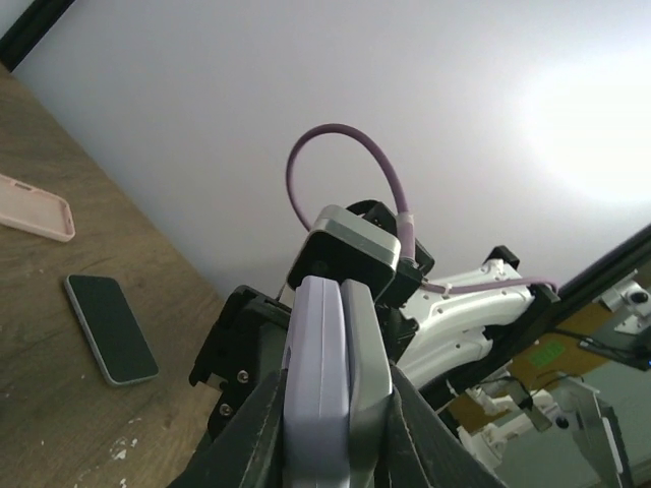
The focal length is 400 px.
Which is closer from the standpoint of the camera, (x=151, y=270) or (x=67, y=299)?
(x=67, y=299)

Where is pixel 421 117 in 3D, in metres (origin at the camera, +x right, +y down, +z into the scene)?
(0.166, -0.235, 0.718)

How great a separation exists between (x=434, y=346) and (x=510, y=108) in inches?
18.96

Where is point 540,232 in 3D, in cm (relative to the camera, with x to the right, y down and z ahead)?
(39.9, -2.9, 74.9)

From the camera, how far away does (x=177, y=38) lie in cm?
71.3

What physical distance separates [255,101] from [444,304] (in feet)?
1.738

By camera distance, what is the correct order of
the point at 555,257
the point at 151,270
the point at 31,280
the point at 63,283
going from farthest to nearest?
1. the point at 555,257
2. the point at 151,270
3. the point at 63,283
4. the point at 31,280

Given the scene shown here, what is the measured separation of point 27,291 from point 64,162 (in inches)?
11.78

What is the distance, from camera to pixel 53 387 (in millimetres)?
364

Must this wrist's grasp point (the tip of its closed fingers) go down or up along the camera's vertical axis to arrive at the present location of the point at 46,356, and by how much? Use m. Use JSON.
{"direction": "down", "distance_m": 0.070}

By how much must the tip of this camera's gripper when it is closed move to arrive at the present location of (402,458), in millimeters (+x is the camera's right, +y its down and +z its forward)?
(11, -2, -34)

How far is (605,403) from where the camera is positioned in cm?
65.2

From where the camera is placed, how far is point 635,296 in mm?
721

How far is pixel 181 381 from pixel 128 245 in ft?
0.787

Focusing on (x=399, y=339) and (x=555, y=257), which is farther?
(x=555, y=257)

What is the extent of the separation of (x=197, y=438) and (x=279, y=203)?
430 millimetres

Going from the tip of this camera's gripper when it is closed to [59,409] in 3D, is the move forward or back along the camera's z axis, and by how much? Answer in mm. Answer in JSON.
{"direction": "forward", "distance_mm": 260}

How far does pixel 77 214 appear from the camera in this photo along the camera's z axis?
1.855 ft

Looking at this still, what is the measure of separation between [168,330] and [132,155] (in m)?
0.385

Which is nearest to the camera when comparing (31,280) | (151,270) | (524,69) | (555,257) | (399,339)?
(399,339)

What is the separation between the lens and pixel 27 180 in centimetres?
52.9

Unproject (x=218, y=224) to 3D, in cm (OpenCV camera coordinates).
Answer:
(-21.5, -4.5, 76.9)

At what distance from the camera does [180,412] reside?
0.468 m

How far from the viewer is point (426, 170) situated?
28.97 inches

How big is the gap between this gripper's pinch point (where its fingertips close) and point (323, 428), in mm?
26

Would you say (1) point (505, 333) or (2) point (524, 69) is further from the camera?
(2) point (524, 69)

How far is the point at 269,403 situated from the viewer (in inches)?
2.88
